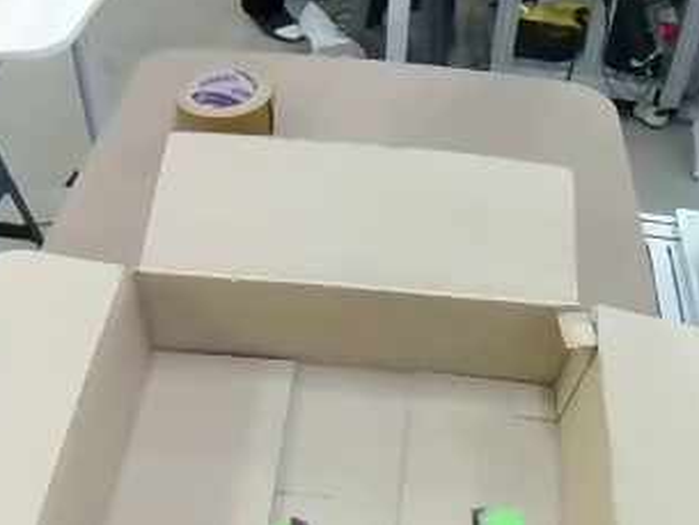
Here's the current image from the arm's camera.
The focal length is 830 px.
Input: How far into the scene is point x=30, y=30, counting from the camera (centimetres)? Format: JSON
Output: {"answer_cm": 111.1}
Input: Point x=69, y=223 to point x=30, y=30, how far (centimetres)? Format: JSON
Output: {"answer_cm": 46.1}
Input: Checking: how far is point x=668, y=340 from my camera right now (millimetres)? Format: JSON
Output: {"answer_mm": 591}
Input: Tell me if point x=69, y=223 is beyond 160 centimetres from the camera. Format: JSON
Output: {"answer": false}
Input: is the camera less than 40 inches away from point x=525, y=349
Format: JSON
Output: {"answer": true}
